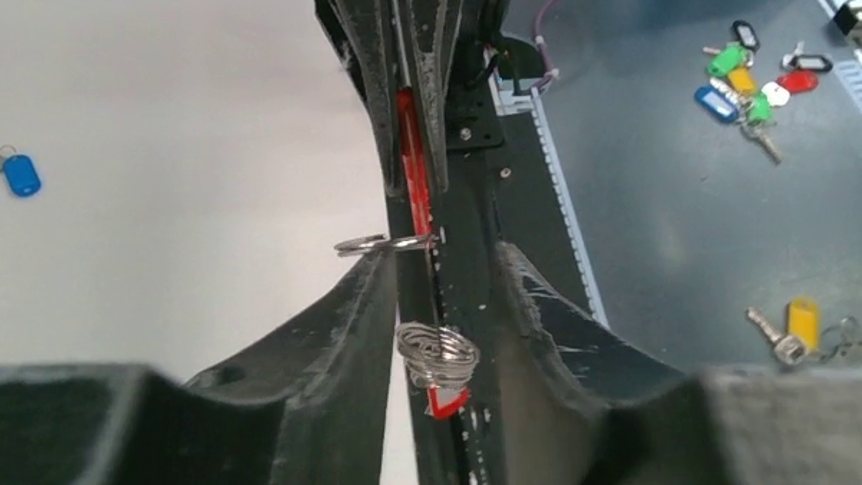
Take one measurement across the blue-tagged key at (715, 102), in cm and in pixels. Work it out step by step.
Actual size ≈ 4.9 cm
Edges: (699, 88), (735, 120)
Size in pixels = √((735 - 699)² + (120 - 88)²) = 48 px
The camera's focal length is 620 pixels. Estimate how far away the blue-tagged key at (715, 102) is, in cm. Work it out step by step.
Distance = focal length · actual size / size in pixels = 620 · 4.9 / 48 = 63.3 cm
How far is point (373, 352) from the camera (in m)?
0.110
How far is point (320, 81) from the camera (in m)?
0.620
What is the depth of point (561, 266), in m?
0.515
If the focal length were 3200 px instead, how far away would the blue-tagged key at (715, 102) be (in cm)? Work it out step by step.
Distance = focal length · actual size / size in pixels = 3200 · 4.9 / 48 = 326.7 cm
